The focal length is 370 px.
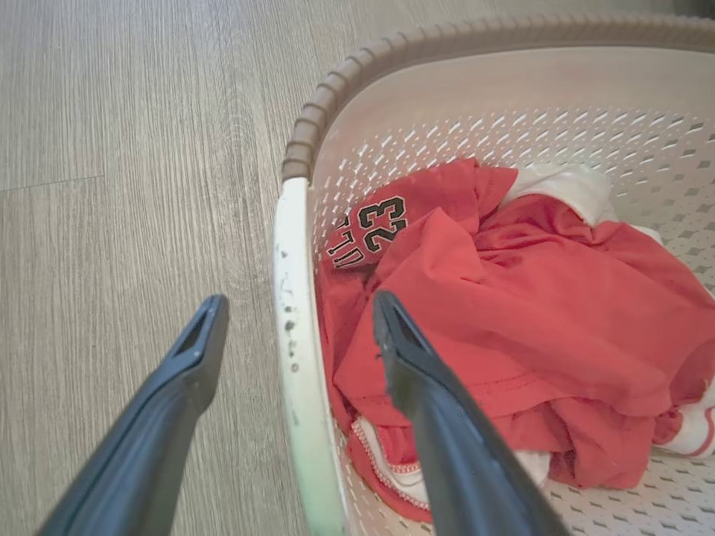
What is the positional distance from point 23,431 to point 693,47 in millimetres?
451

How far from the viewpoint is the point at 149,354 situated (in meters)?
0.238

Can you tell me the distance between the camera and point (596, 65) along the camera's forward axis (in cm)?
19.7

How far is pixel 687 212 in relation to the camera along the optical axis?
0.255 meters

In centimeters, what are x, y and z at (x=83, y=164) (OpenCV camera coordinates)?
(-21.8, -8.2, 26.0)

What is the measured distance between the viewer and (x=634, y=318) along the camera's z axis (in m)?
0.236

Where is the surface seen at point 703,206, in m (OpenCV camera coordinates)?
(0.218, -0.039, 0.247)

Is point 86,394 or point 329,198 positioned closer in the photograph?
point 329,198

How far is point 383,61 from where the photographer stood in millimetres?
146

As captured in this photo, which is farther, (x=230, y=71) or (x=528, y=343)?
(x=230, y=71)

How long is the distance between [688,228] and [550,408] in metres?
0.155

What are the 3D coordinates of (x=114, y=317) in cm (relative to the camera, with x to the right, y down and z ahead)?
(-17.3, 3.6, 23.9)

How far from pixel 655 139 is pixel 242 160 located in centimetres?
28.3

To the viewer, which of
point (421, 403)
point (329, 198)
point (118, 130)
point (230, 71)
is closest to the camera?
point (421, 403)

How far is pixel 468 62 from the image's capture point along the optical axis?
167 millimetres

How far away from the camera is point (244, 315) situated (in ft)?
0.848

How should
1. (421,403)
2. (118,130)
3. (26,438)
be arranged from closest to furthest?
1. (421,403)
2. (26,438)
3. (118,130)

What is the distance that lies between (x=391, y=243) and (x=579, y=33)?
0.133m

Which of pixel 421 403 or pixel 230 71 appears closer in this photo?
pixel 421 403

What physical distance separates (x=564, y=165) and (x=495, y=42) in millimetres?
133

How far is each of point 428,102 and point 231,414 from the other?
227mm

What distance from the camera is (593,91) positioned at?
0.216 metres

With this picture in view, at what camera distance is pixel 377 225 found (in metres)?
0.223
